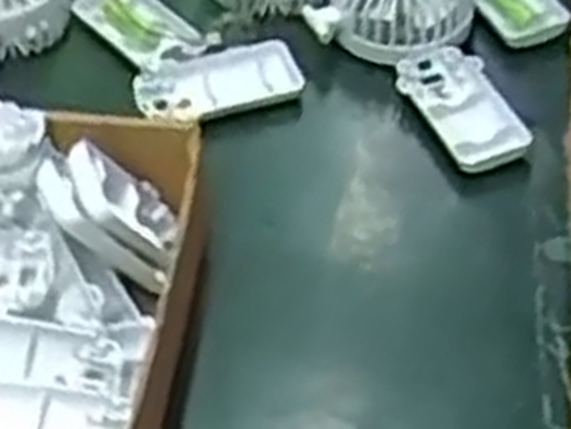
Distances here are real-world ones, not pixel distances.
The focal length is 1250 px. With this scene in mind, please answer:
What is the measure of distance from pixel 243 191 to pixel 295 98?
0.234 ft

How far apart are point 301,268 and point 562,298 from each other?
0.146m

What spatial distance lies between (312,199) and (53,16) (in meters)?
0.203

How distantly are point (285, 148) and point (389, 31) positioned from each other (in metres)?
0.097

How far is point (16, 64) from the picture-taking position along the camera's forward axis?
767mm

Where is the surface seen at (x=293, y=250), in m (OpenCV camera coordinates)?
(0.005, 0.020, 0.698)

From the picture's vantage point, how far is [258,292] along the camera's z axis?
2.213 feet

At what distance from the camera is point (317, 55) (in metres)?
0.755

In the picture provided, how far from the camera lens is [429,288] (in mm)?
657

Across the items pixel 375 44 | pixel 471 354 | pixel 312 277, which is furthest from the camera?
pixel 375 44

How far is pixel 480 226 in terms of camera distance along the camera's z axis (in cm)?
67.6

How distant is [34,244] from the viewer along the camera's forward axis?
60.0 cm

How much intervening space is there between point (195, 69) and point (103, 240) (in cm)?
19.3

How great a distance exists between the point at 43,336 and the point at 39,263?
4.1cm

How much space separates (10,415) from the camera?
1.796ft

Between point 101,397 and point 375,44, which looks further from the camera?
point 375,44

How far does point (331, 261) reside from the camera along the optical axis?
2.252 feet

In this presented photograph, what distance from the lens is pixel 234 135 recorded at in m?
0.732

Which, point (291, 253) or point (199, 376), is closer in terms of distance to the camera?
point (199, 376)

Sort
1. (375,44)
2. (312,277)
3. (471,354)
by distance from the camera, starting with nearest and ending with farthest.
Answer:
(471,354) → (312,277) → (375,44)

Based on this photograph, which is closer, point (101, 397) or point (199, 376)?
point (101, 397)

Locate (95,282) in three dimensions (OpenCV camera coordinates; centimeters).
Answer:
(-9.1, 3.3, 60.3)

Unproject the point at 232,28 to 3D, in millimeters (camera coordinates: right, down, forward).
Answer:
(-32, -113, 765)
